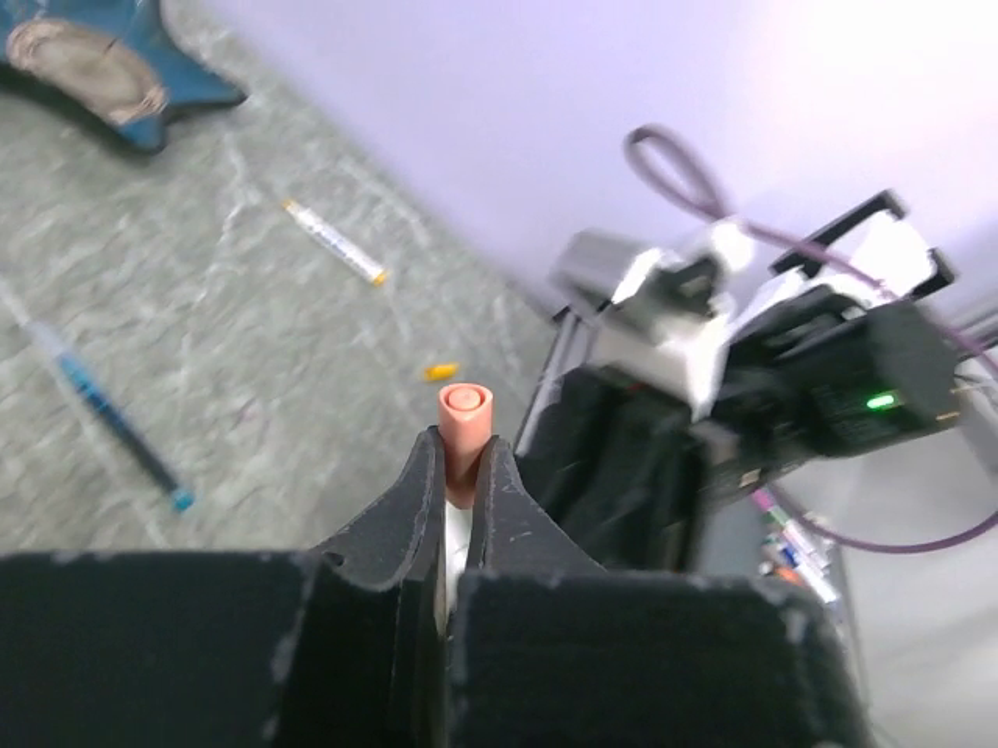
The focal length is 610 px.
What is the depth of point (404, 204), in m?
0.678
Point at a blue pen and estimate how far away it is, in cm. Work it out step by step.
Position in the image: (39, 331)
Edges: (32, 321), (188, 507)
Apparent size = sqrt((188 - 32)^2 + (507 - 321)^2) = 243 px
True size: about 14.7 cm
Distance = focal length * true size / apparent size = 610 * 14.7 / 243 = 36.9 cm
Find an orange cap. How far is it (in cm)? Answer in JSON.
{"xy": [462, 405], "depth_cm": 13.2}
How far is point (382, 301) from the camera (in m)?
0.571
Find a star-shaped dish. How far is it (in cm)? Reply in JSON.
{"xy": [105, 55], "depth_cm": 50.0}
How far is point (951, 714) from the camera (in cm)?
113.3
